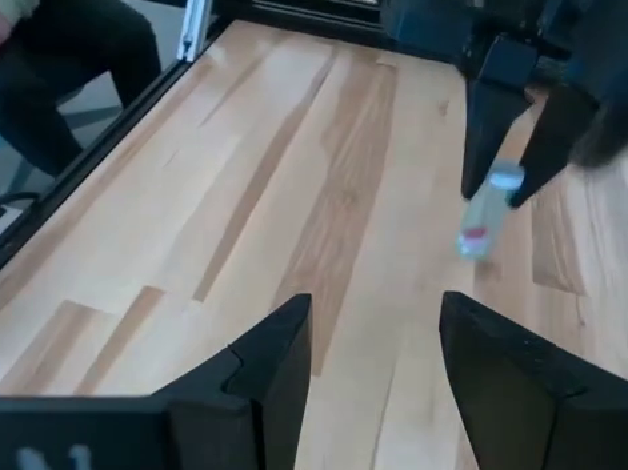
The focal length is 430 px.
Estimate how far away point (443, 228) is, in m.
0.350
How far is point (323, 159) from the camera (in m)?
0.391
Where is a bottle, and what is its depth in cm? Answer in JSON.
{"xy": [487, 209], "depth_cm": 26.0}
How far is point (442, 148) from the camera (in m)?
0.413
